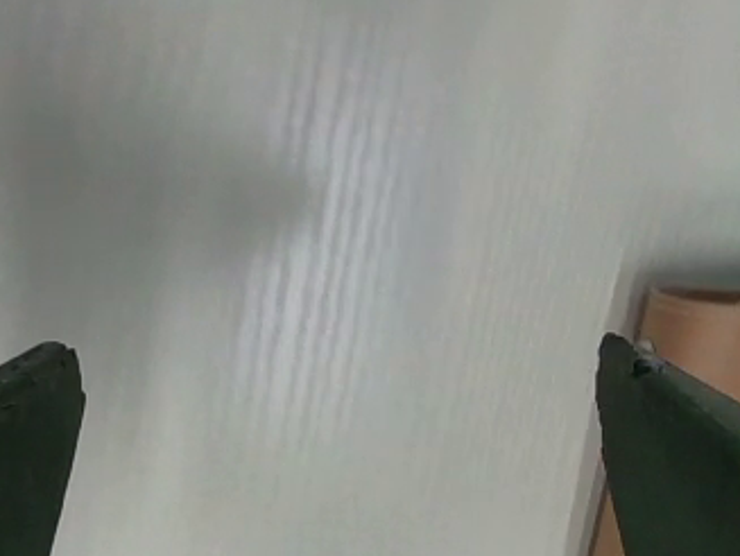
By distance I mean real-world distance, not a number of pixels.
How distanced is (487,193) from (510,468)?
7.8 centimetres

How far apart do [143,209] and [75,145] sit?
19 millimetres

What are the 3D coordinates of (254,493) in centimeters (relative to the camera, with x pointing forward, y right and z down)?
(21.2, -2.8, 5.2)

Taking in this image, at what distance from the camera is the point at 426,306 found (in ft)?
0.710

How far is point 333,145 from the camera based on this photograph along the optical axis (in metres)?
0.194

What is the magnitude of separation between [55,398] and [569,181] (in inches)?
5.49

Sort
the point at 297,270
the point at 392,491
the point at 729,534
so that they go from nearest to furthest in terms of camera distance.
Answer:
the point at 729,534, the point at 297,270, the point at 392,491

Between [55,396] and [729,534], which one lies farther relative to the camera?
[55,396]

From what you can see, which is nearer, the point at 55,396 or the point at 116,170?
the point at 55,396

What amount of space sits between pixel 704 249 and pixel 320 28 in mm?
129

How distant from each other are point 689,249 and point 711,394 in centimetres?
13.7

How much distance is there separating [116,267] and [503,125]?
0.313 feet

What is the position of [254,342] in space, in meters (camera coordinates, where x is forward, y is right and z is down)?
(0.200, -0.026, 0.015)

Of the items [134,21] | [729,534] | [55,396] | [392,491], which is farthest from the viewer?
[392,491]

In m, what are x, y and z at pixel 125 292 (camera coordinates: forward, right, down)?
(0.185, -0.052, 0.003)

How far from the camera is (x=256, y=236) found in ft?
0.634

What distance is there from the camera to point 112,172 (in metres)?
0.176

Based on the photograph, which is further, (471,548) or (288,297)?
(471,548)

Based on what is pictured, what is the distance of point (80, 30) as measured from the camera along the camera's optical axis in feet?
0.543

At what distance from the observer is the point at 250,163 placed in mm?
188

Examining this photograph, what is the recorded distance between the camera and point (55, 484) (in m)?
0.135

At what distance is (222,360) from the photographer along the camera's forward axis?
198 mm

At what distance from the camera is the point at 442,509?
9.31 inches
